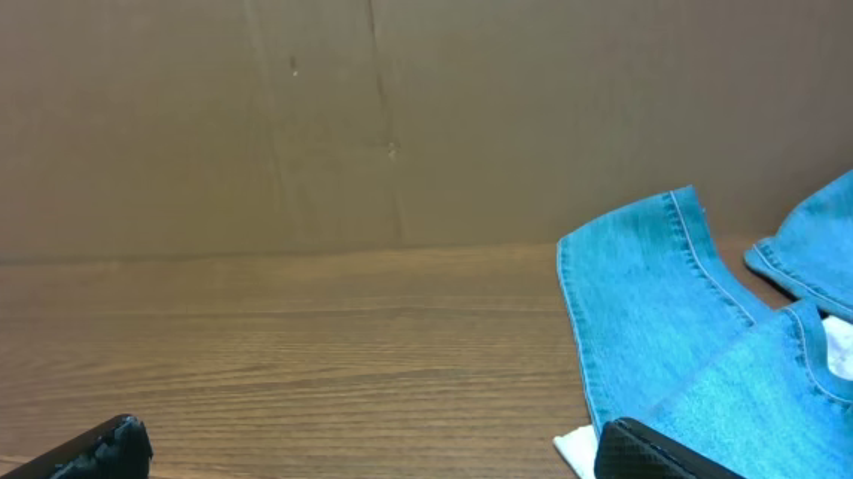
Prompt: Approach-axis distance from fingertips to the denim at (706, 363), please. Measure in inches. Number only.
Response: 8.3

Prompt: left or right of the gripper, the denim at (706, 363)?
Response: right

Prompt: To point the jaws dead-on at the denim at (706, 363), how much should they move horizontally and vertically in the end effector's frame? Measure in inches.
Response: 9.3 to the right, 5.3 down

